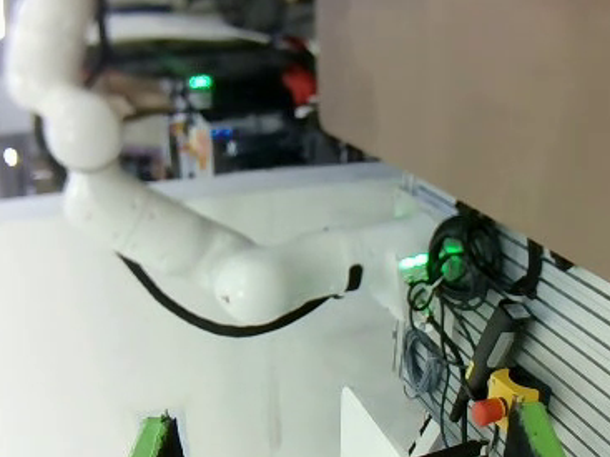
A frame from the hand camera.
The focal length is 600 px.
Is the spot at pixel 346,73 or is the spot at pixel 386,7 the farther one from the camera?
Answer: spot at pixel 346,73
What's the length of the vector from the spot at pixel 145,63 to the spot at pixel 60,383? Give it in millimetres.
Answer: 915
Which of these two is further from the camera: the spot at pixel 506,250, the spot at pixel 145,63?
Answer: spot at pixel 145,63
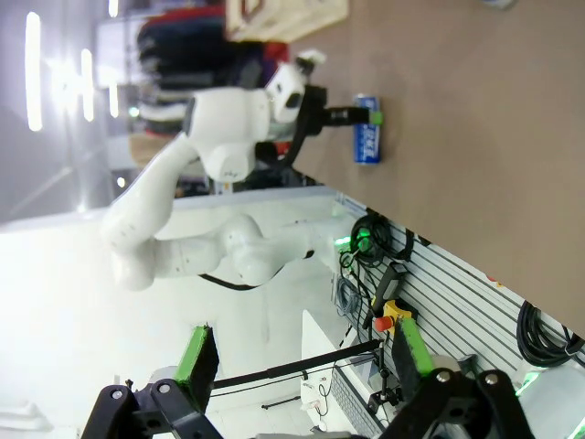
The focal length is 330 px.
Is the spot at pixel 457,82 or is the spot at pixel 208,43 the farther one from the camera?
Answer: spot at pixel 208,43
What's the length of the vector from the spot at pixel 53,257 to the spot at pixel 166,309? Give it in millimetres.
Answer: 657
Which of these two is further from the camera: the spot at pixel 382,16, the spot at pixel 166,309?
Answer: spot at pixel 166,309
